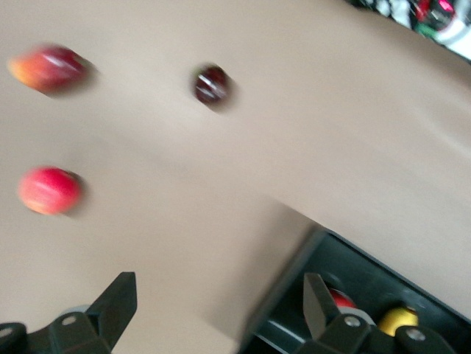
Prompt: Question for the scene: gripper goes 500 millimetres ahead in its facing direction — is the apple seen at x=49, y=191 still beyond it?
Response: No.

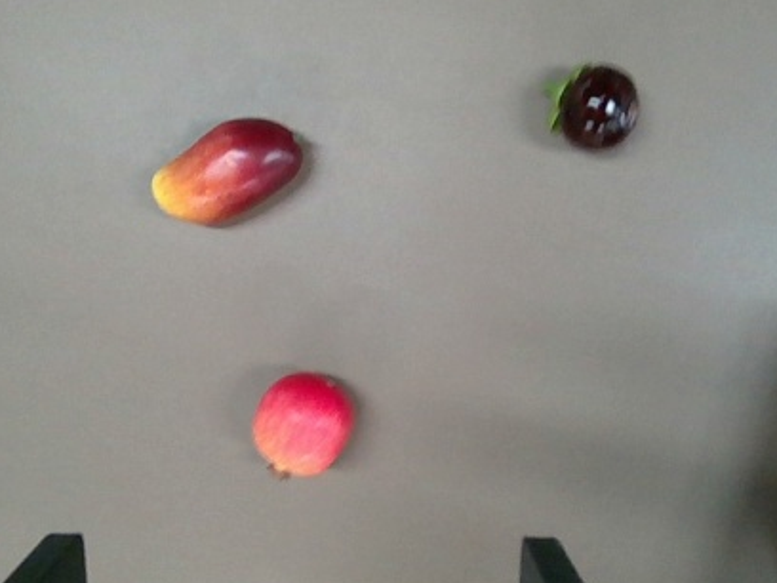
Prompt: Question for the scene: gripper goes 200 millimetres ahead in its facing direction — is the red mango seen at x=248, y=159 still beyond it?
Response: Yes.

